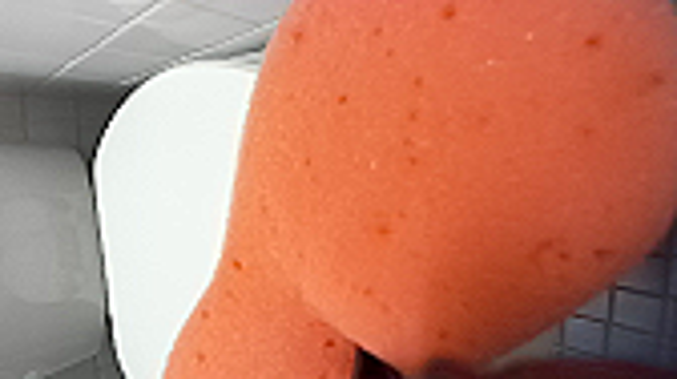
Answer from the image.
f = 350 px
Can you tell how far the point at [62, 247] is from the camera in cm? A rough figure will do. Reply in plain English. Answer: Maybe 50 cm.
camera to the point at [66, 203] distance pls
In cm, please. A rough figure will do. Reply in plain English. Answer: Maybe 51 cm.
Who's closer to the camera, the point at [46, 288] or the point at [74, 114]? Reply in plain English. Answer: The point at [46, 288], I think.
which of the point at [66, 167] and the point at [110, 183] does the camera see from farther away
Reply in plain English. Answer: It's the point at [66, 167].
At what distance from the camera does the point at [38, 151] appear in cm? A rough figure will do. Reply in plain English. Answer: Around 51 cm.
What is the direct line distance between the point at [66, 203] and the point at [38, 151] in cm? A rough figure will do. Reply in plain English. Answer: roughly 9 cm
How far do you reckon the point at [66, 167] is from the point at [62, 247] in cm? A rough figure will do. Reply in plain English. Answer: Somewhere around 12 cm.
